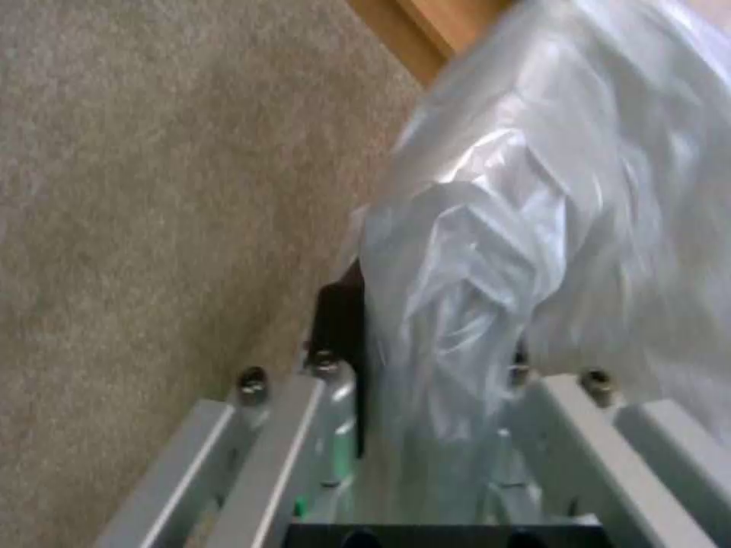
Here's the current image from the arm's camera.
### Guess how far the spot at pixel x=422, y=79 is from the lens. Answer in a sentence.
Along the camera's viewing axis, the spot at pixel x=422, y=79 is 43.6 cm out.

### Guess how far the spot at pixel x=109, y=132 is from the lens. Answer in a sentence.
Along the camera's viewing axis, the spot at pixel x=109, y=132 is 31.3 cm out.

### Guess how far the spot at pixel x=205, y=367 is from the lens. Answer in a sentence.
Along the camera's viewing axis, the spot at pixel x=205, y=367 is 31.5 cm out.

